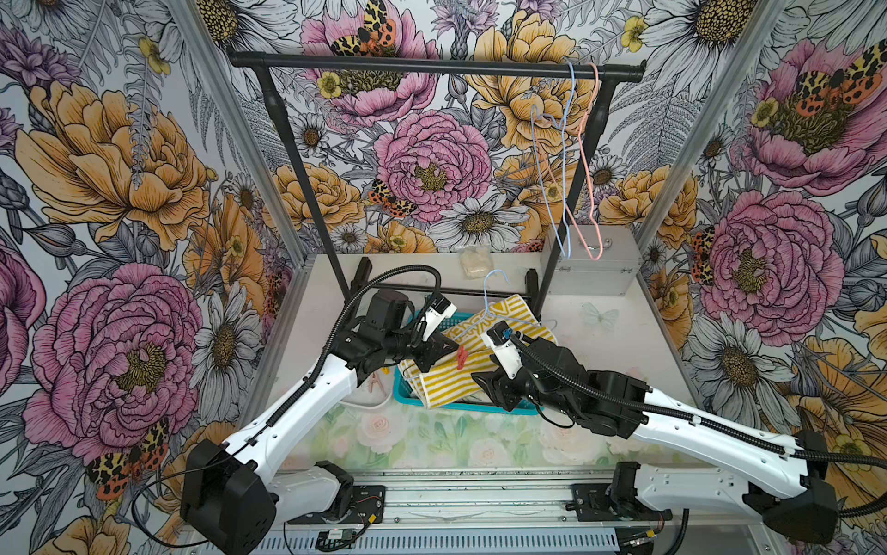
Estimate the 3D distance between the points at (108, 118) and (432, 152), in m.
0.659
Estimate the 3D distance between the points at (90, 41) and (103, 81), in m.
0.055
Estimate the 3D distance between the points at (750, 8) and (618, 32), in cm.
26.6
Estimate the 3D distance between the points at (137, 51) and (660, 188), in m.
1.286
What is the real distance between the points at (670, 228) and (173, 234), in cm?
129.2
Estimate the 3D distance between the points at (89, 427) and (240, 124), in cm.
71.8
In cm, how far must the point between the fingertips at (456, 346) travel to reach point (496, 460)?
29.8
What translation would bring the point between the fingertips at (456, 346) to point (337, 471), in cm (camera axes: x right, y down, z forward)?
-23.1, 22.8, -7.8
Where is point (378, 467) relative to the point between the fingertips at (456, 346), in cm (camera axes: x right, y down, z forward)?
-17.9, 28.7, 5.2
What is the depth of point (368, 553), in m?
0.707
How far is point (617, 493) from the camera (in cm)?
65.9
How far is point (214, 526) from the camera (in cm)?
41.1
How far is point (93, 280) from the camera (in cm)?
55.0
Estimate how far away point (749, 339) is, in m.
0.799
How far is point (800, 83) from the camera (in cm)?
67.9
